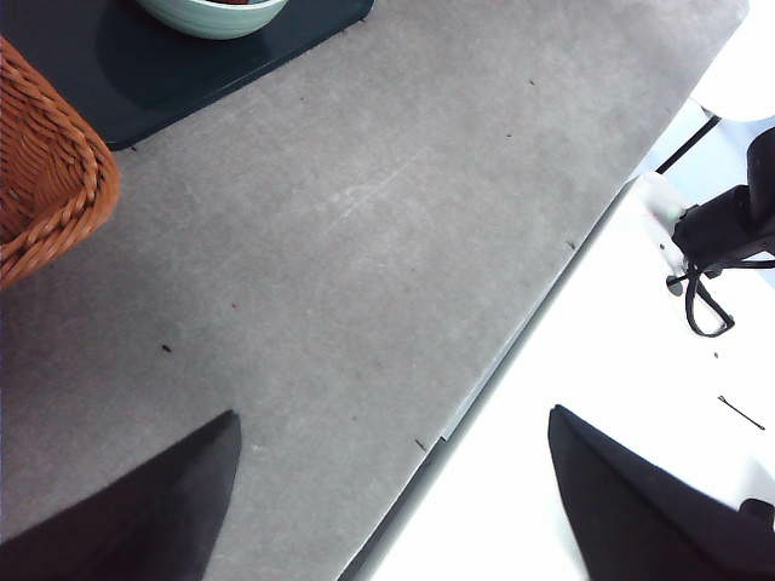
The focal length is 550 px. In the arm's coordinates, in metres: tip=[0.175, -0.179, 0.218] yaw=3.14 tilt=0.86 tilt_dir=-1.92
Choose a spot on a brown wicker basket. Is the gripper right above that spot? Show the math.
Brown wicker basket: at (57, 168)
Spot straight below the gripper: (262, 496)
Gap right in the picture ~ -0.116 m
Gap up in the picture ~ 0.137 m
Picture right, in the arm's axes = (cos(yaw), sin(yaw)) = (cos(3.14), sin(3.14)) = (-1.000, 0.002)
Picture up, in the arm's axes = (-sin(yaw), cos(yaw)) = (-0.002, -1.000)
Move = gap right * picture right + gap up * picture up = -0.116 * (-1.000, 0.002) + 0.137 * (-0.002, -1.000) = (0.116, -0.137) m
Goal = tip + move = (0.175, -0.179) + (0.116, -0.137) = (0.291, -0.316) m
Distance to move = sqrt(0.116**2 + (-0.137)**2) = 0.180 m
Lined up (within 0.02 m)? 0.180 >= 0.02, so no
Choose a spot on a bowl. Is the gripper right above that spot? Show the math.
Bowl: at (202, 18)
Spot straight below the gripper: (262, 496)
Gap right in the picture ~ -0.067 m
Gap up in the picture ~ 0.258 m
Picture right, in the arm's axes = (cos(yaw), sin(yaw)) = (cos(3.14), sin(3.14)) = (-1.000, 0.002)
Picture up, in the arm's axes = (-sin(yaw), cos(yaw)) = (-0.002, -1.000)
Move = gap right * picture right + gap up * picture up = -0.067 * (-1.000, 0.002) + 0.258 * (-0.002, -1.000) = (0.066, -0.258) m
Goal = tip + move = (0.175, -0.179) + (0.066, -0.258) = (0.241, -0.437) m
Distance to move = sqrt(0.066**2 + (-0.258)**2) = 0.266 m
Lined up (within 0.02 m)? 0.266 >= 0.02, so no
